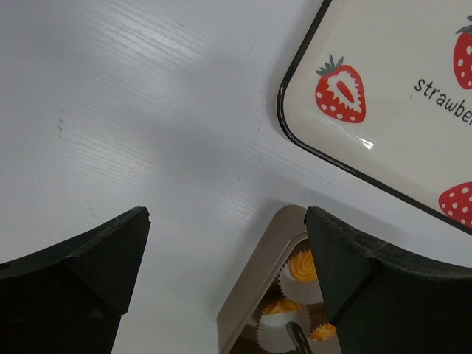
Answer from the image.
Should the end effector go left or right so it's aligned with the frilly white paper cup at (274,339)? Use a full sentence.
From the hand's current position, the frilly white paper cup at (274,339) is to the right.

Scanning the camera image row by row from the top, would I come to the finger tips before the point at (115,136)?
No.

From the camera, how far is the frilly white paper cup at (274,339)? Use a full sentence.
The distance from the camera to the frilly white paper cup at (274,339) is 0.339m.

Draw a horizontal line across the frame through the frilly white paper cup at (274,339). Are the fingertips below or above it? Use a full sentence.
In the frame, the fingertips are above the frilly white paper cup at (274,339).

